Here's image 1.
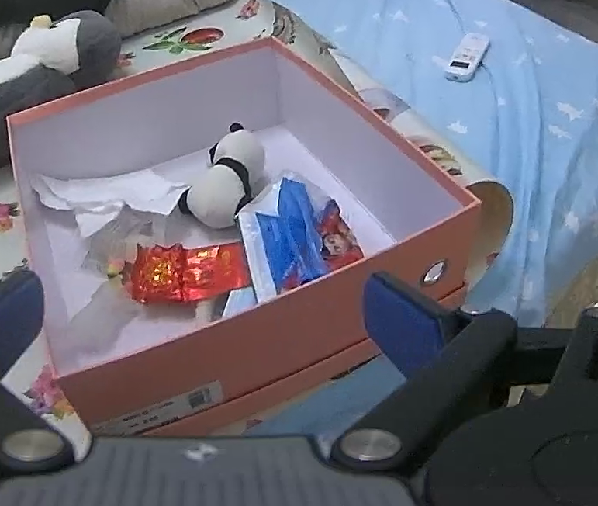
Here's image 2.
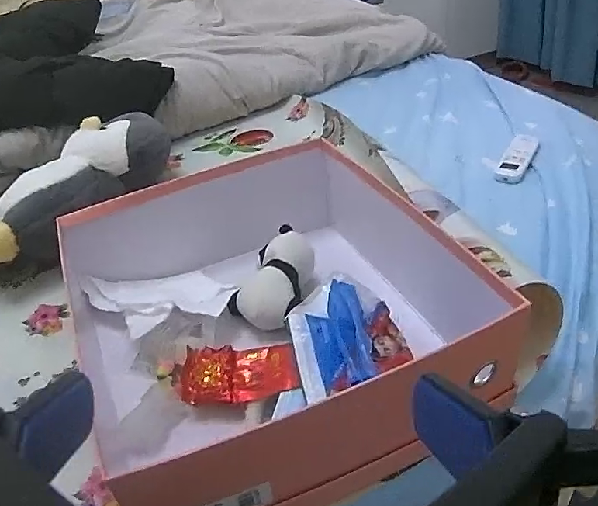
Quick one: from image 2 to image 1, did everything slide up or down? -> up
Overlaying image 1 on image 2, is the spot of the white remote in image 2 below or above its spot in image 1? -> below
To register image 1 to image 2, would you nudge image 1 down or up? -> down
